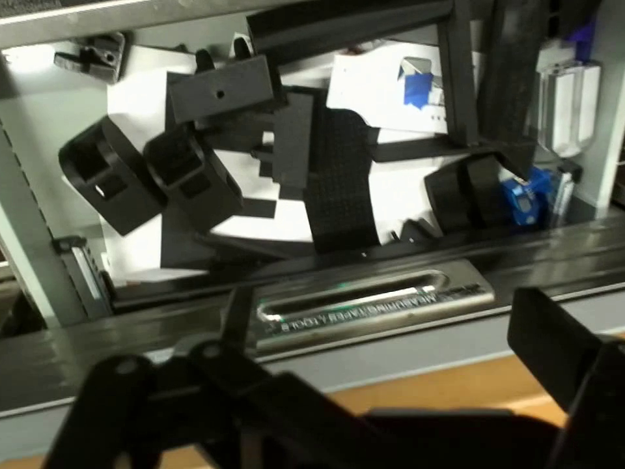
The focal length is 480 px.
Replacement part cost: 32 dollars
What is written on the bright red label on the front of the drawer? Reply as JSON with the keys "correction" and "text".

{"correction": "The label is not bright red; it is a dark strip in a metallic holder.", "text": "MEASURING TAPES / TOOLS"}

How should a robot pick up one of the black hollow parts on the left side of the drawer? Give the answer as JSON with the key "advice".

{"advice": "Approach from above, grip opposite outer walls gently, and lift straight up to avoid catching the neighbouring parts."}

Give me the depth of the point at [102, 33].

Roughly 296 mm

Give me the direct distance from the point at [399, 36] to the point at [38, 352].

Roughly 382 mm

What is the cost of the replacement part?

The replacement part costs 32 dollars.

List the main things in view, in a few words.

Open drawer, black parts, white sheets, blue pieces, drawer label, dark gripper

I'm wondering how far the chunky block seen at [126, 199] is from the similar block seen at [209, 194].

Roughly 65 mm

